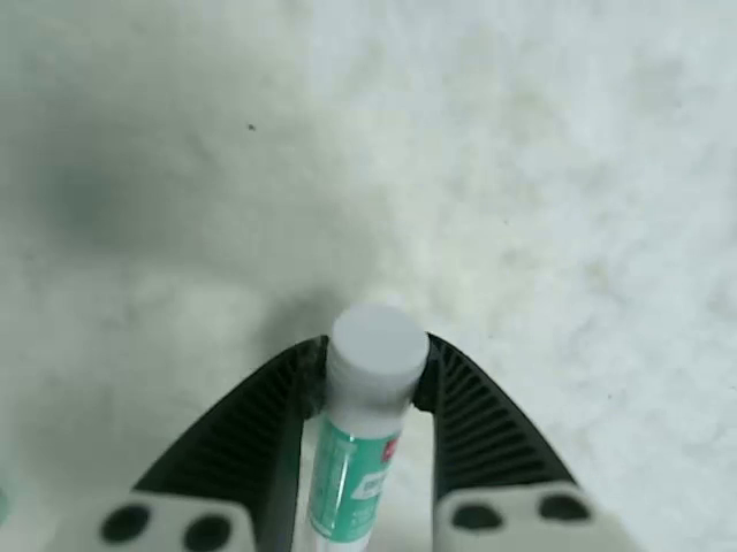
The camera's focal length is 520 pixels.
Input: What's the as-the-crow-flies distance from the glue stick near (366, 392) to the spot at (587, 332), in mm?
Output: It's about 86 mm.
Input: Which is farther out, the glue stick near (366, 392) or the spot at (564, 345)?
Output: The spot at (564, 345) is farther.
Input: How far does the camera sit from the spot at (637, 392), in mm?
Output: Maybe 177 mm.
